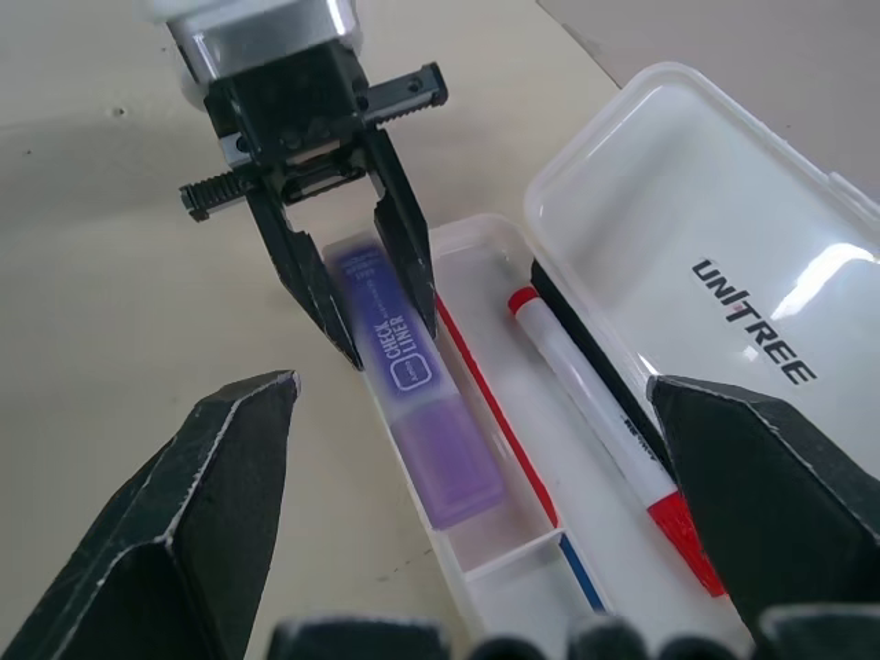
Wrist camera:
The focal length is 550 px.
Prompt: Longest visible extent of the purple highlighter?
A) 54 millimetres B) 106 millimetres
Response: B)

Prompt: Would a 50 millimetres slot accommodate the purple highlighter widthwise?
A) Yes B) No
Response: A)

